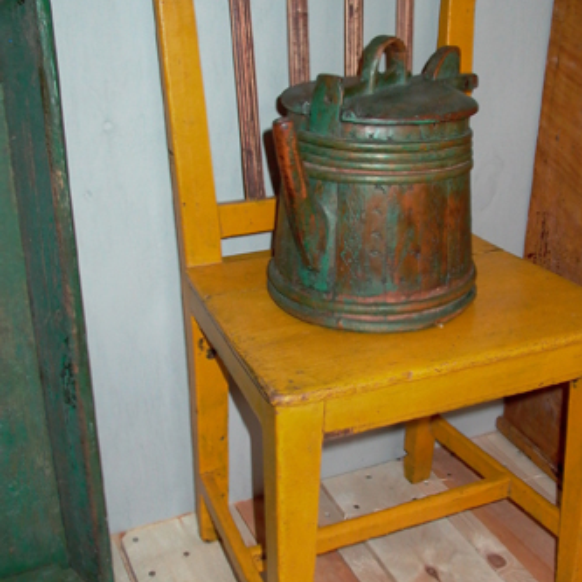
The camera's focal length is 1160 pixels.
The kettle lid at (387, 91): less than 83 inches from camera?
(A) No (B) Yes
B

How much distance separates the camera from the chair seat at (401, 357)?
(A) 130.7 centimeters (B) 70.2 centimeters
A

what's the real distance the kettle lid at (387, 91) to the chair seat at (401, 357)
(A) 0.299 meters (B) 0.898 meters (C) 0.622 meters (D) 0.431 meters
A

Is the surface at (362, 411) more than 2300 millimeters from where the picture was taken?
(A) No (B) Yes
A

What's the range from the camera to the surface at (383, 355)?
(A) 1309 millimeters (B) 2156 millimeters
A

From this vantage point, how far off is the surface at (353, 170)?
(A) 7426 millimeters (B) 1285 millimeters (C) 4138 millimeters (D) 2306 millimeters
B

